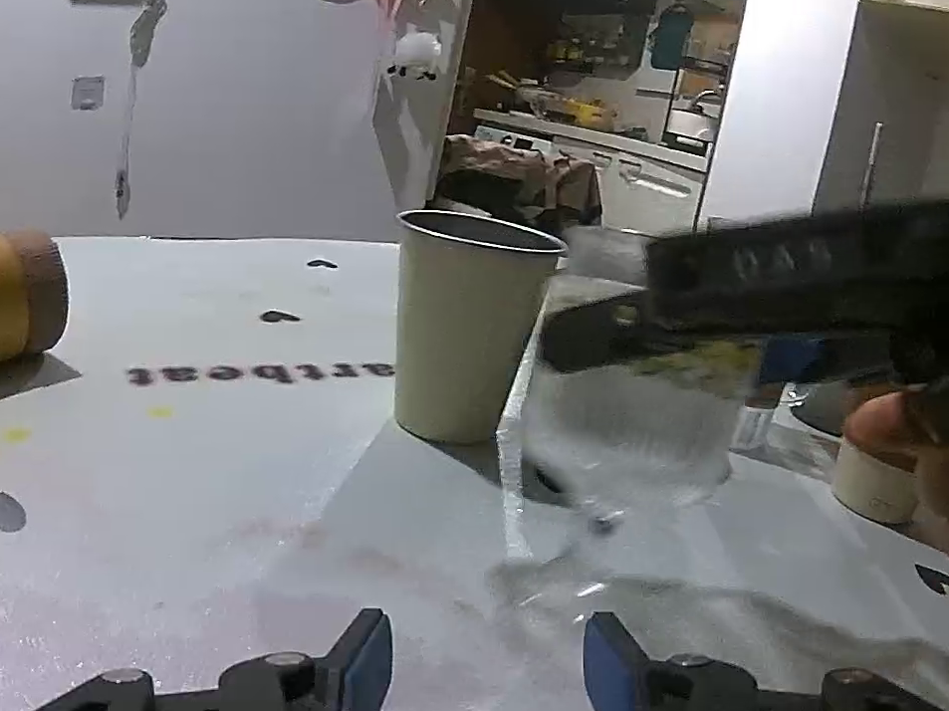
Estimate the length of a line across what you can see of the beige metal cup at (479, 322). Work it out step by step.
Actual size ≈ 11.8 cm
Opposite edges: (477, 442), (482, 217)
Size in the image = √((482 - 477)² + (442 - 217)²) = 225 px
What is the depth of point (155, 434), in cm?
31.8
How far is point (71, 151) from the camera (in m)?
1.022
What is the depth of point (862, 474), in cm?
37.5
